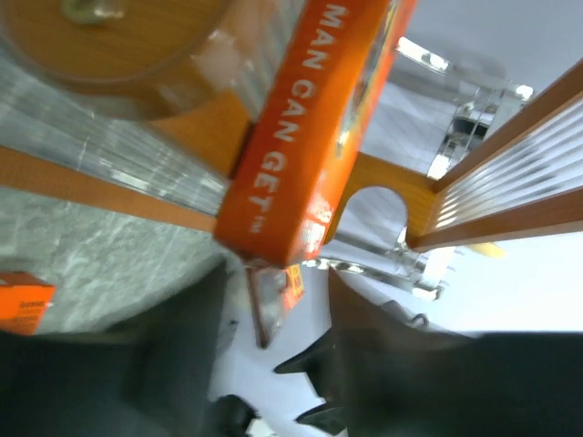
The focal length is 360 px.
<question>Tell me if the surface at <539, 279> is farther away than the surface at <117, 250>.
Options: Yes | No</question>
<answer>Yes</answer>
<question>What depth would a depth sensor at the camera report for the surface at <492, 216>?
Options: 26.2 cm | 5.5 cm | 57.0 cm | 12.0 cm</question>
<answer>26.2 cm</answer>
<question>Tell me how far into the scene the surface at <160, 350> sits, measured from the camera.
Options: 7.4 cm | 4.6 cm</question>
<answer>7.4 cm</answer>
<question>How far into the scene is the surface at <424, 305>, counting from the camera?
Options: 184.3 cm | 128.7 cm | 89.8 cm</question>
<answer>89.8 cm</answer>
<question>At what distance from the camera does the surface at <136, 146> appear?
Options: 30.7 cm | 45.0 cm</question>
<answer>30.7 cm</answer>
